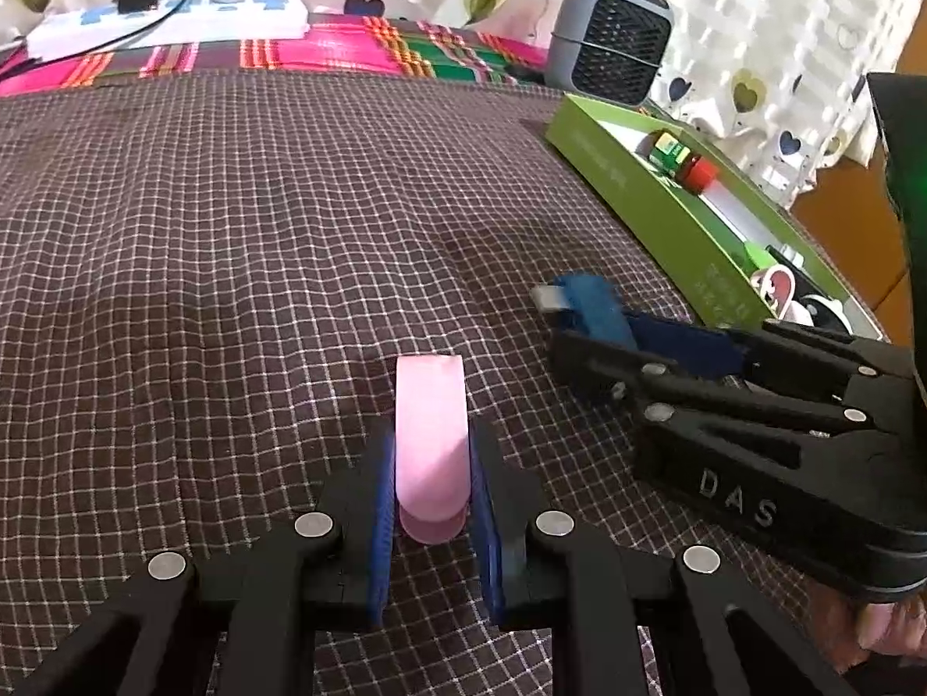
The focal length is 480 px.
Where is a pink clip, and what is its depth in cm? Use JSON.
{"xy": [430, 397], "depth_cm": 11.3}
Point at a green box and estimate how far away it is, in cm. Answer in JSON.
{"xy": [703, 257], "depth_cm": 20.8}
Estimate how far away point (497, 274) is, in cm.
19.5
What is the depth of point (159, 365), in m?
0.13
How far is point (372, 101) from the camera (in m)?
0.29
